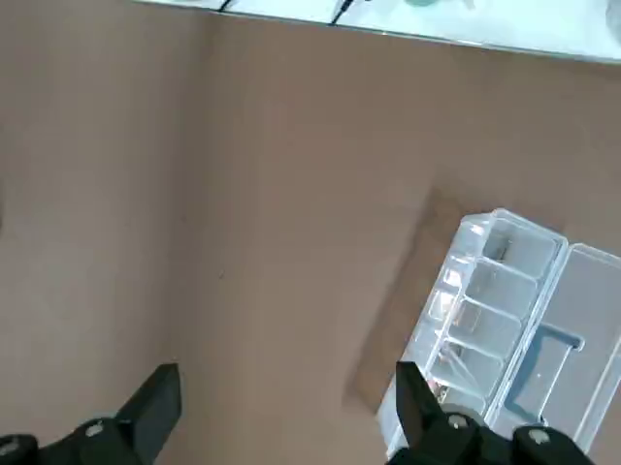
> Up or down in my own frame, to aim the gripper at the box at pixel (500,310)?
down
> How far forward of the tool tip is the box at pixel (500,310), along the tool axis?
343 mm
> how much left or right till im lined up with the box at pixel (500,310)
262 mm right
